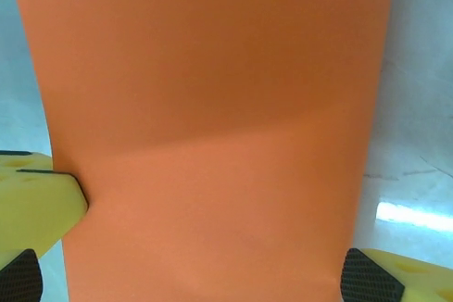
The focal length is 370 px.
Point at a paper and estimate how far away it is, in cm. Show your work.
Location: (208, 140)
Edges: (57, 169), (367, 147)
Apparent size = √((367 - 57)² + (169 - 147)²) = 311 px
Actual size ≈ 10.6 cm
Distance from the camera = focal length × actual size / apparent size = 370 × 10.6 / 311 = 12.6 cm
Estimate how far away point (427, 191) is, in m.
0.12
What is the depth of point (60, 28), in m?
0.11
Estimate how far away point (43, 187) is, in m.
0.12
